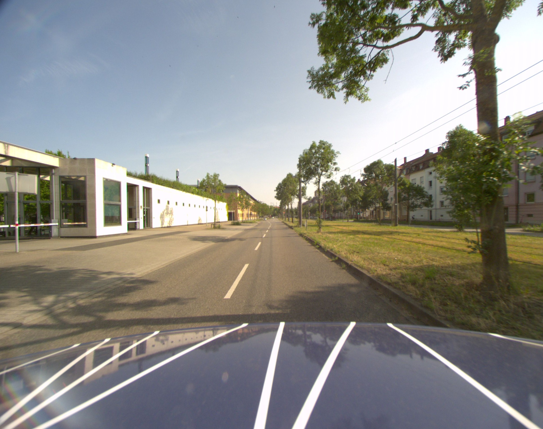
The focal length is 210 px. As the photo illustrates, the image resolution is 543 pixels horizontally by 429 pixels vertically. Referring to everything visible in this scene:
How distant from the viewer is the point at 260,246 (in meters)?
12.0

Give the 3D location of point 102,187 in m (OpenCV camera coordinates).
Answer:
(-12.10, -1.95, 15.78)

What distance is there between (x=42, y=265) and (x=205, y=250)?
5907mm

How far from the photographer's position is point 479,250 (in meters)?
3.04

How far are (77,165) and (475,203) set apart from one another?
20.7 m

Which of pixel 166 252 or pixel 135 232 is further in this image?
pixel 135 232

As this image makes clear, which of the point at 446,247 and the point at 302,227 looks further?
the point at 302,227

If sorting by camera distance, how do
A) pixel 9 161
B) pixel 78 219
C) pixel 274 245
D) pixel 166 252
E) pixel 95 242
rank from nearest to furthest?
pixel 166 252, pixel 274 245, pixel 95 242, pixel 9 161, pixel 78 219

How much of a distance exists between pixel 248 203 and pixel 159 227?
87.3 feet

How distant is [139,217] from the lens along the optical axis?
23666 mm

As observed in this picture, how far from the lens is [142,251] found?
10861 mm

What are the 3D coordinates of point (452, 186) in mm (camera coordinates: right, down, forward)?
(2712, -419, 2984)

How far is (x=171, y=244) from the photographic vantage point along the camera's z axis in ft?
44.5

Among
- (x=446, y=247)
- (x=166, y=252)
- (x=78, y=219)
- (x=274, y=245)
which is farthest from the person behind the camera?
(x=78, y=219)

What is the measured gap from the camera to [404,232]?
649 inches

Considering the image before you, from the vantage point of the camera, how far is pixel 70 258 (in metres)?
9.14

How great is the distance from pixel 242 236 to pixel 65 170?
1310cm

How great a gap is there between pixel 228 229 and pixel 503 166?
26.9 metres

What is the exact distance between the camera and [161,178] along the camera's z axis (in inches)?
1154

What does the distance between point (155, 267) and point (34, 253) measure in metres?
6.94

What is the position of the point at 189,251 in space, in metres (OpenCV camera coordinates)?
(-4.16, 1.90, 11.02)

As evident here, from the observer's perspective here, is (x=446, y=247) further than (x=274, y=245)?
No

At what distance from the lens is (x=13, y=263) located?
26.8 feet
